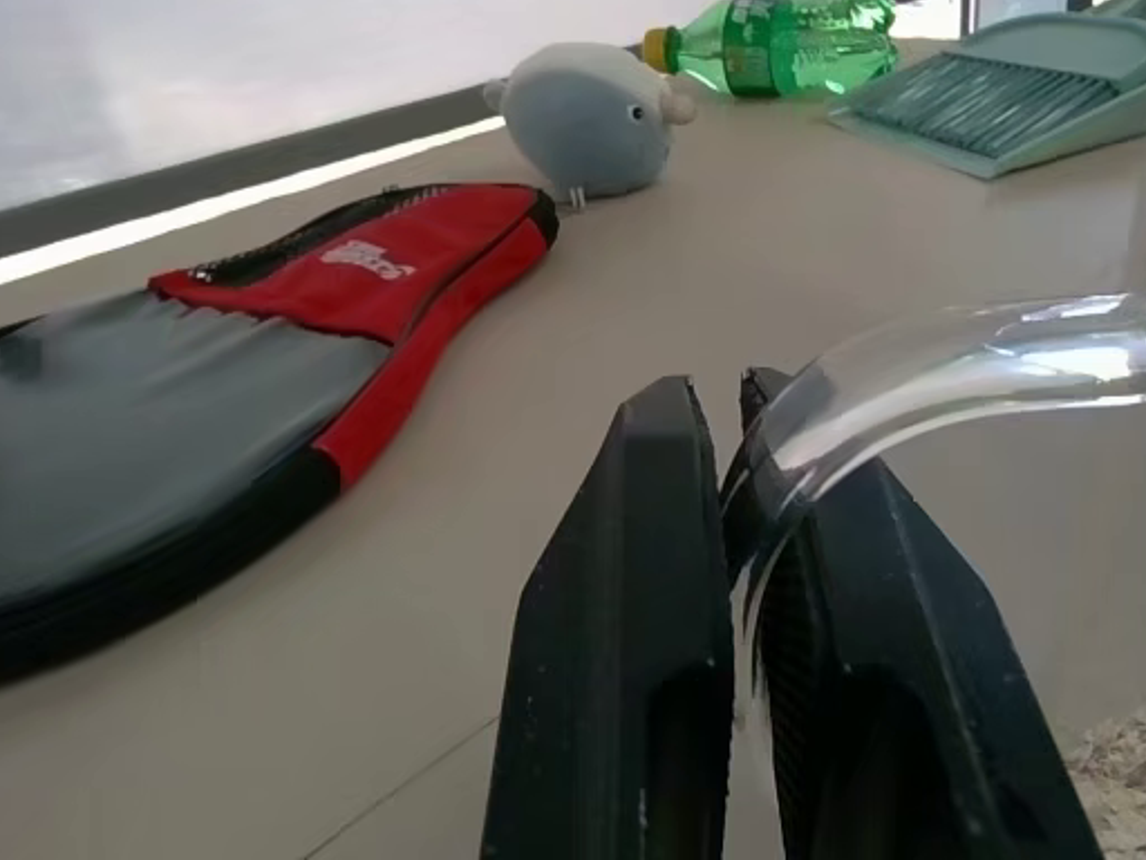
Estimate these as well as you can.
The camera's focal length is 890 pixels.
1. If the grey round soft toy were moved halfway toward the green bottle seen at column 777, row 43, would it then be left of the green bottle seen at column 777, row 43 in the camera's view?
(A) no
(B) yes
B
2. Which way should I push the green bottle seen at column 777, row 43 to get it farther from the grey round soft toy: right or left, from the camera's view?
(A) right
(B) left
A
